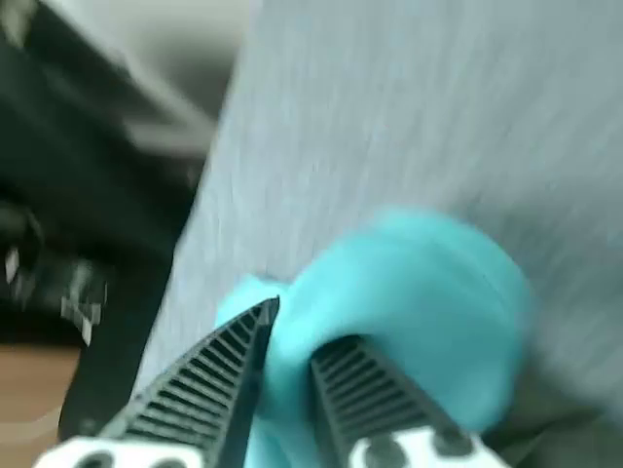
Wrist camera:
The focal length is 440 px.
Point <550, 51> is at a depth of 0.256 m.
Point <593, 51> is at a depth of 0.243 m.
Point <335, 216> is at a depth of 0.307 m.
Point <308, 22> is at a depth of 0.361 m.
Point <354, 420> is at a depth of 0.085 m.
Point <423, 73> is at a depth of 0.296 m.
